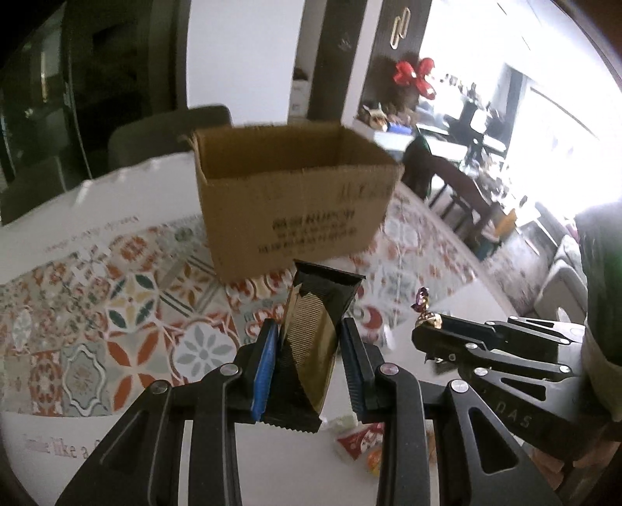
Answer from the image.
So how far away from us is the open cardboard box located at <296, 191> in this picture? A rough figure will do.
0.22 metres
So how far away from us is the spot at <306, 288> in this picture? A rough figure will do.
0.12 metres
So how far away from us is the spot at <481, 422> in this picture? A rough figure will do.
0.05 metres
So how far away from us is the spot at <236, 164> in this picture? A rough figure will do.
0.30 metres
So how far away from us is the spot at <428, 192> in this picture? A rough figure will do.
0.69 metres
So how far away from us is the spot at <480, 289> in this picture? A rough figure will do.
0.35 metres
